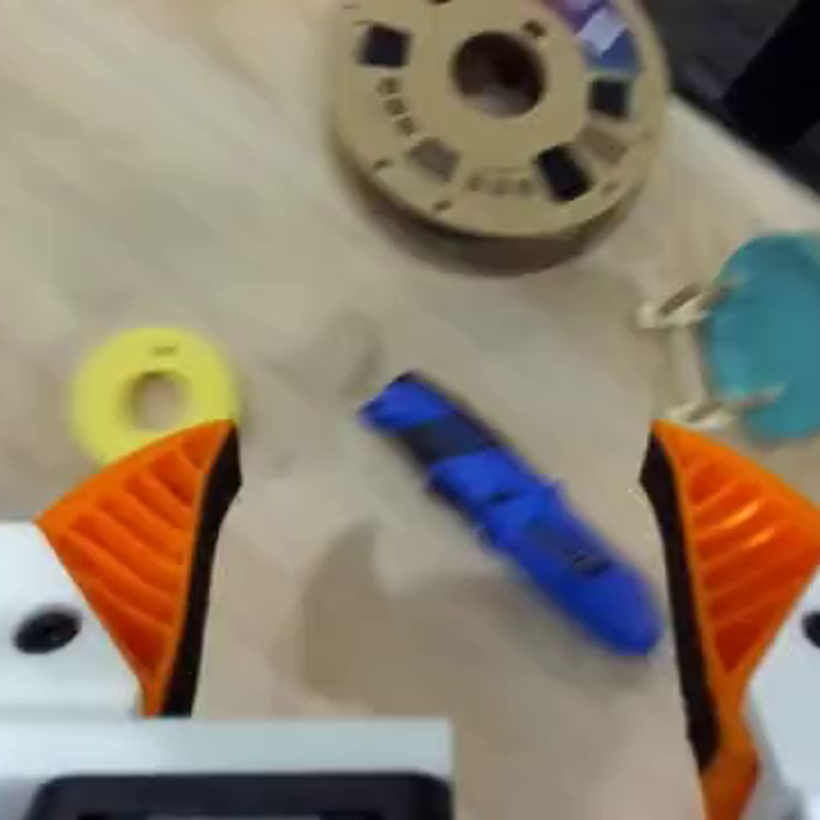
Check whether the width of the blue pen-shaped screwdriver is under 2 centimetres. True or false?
False.
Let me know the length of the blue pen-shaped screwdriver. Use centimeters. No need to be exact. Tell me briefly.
End to end, the blue pen-shaped screwdriver spans about 20 centimetres.
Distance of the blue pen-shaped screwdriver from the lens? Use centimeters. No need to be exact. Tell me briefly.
The z-distance from the camera to the blue pen-shaped screwdriver is 45 centimetres.
